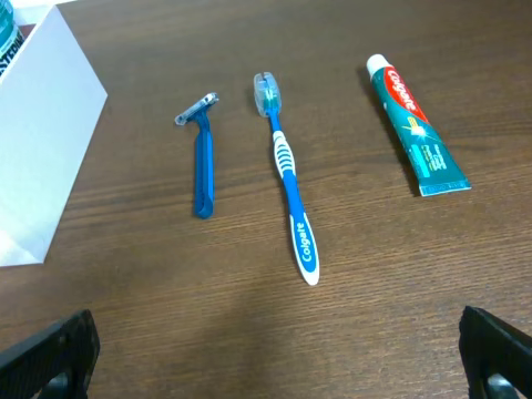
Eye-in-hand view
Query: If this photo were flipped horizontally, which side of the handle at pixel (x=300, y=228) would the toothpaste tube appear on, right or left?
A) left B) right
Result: A) left
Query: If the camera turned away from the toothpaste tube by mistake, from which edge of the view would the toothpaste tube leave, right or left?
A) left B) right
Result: B) right
